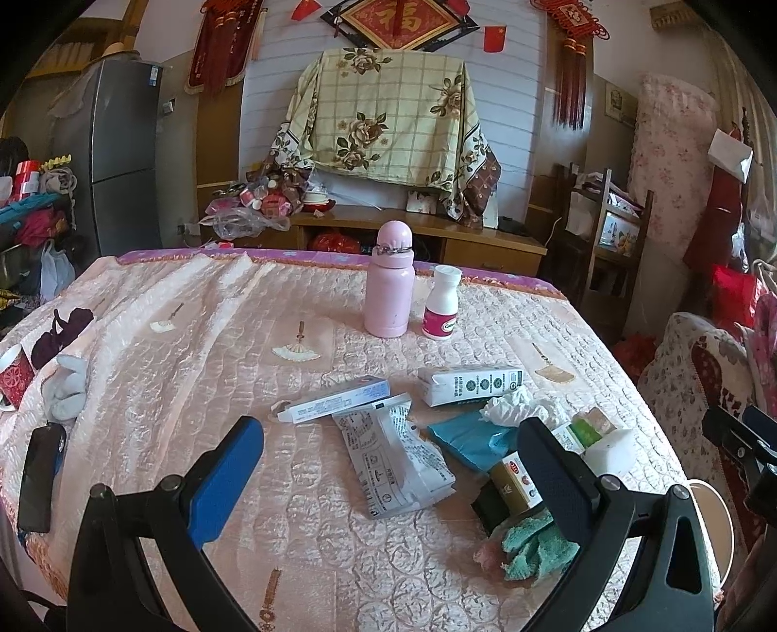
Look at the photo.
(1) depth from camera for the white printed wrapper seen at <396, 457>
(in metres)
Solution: 0.235
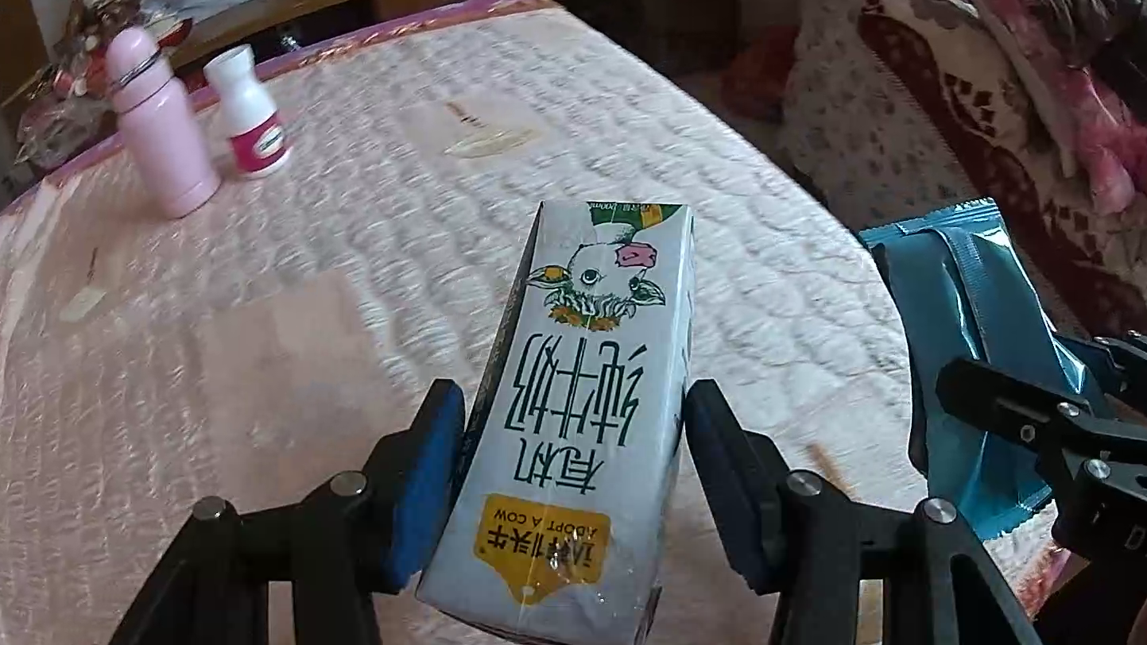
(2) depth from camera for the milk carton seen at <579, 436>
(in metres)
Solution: 0.098
